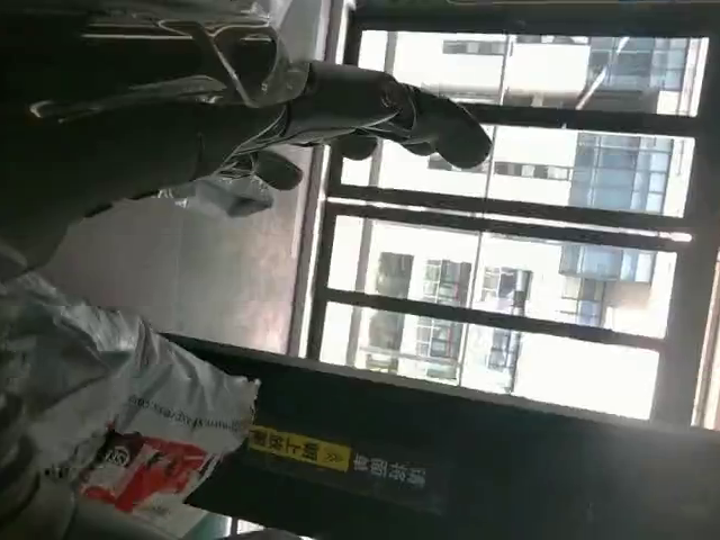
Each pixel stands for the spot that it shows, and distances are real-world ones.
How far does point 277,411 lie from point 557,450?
207mm

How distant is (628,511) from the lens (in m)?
0.308

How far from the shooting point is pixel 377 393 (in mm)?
358

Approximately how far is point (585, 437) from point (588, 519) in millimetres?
54

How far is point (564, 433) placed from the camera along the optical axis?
318 mm

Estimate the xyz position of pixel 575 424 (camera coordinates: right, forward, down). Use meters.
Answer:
(0.143, 0.316, 0.103)

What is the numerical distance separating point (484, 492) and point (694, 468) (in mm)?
134

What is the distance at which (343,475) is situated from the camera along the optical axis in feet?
1.186

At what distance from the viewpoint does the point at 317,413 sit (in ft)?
1.221

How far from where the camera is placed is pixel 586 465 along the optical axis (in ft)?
1.032

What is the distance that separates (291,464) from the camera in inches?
14.75

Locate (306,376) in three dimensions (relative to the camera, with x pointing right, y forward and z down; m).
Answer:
(-0.042, 0.376, 0.083)

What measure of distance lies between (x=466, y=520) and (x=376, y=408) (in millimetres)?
97

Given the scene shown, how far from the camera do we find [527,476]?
322 mm

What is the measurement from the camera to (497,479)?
1.071ft

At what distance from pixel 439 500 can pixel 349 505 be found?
0.069 metres

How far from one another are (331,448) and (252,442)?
0.065m

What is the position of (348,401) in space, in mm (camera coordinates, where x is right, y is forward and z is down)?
(-9, 365, 99)
